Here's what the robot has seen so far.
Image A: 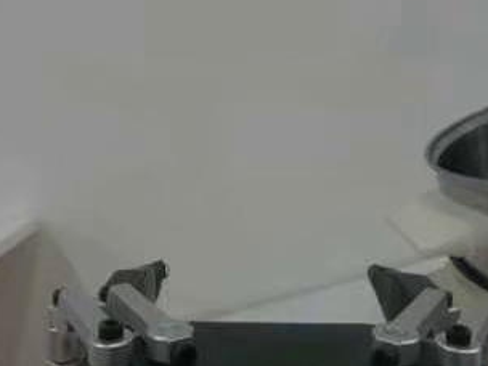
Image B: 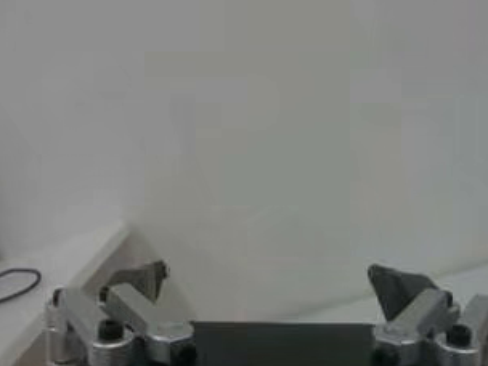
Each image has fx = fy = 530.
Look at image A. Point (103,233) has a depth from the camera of 0.74 m.
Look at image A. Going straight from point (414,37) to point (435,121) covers 0.11 m.
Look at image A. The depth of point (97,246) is 0.75 m.
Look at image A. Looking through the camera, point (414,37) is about 0.64 m away.
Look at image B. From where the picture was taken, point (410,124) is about 0.65 m away.
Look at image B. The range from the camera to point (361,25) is 0.63 m.
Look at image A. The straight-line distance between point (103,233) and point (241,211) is 0.20 m.
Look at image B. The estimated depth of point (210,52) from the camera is 0.67 m.
